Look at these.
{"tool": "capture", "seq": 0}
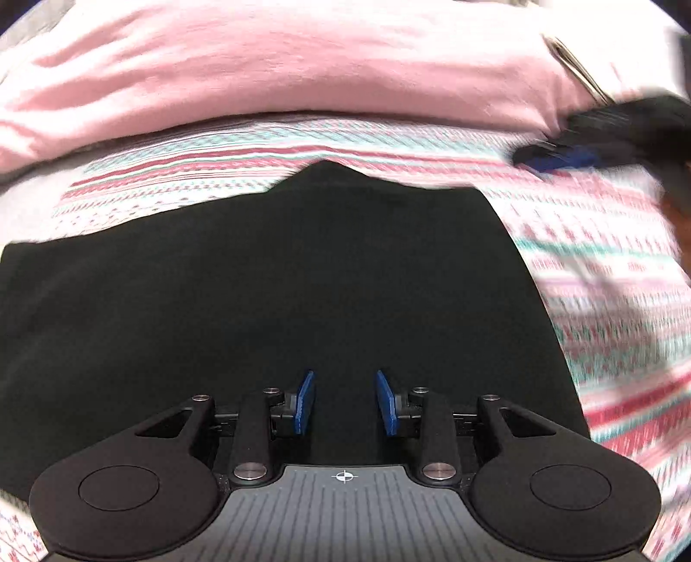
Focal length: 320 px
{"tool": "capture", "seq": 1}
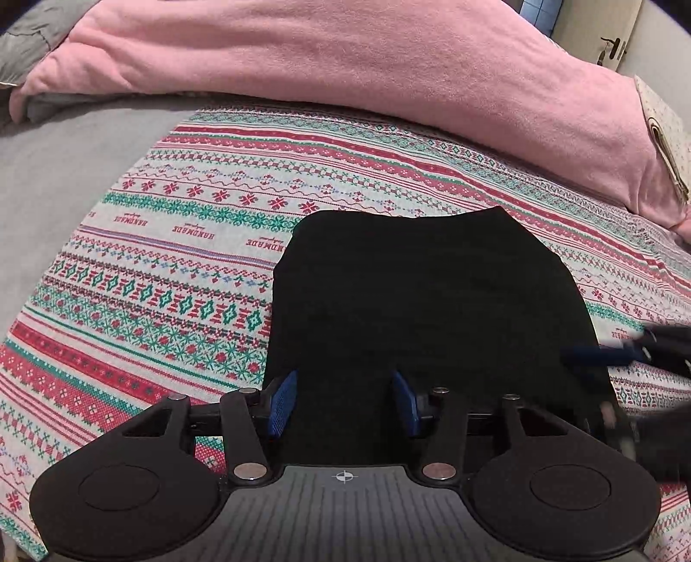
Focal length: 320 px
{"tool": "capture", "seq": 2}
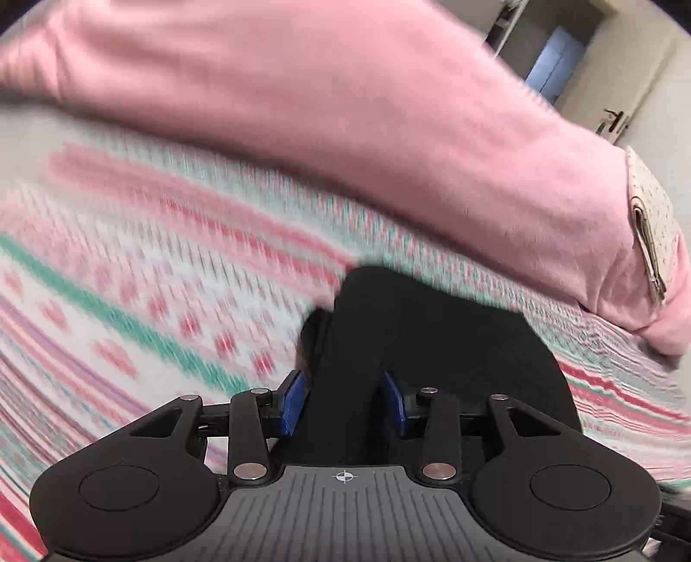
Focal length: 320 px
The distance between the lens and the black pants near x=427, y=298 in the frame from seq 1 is 18.5cm.
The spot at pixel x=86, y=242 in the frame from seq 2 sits 20.0cm from the camera.
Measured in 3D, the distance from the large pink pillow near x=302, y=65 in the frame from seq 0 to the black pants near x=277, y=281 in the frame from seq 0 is 32.0cm.
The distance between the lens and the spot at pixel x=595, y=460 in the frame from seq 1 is 5.0cm.
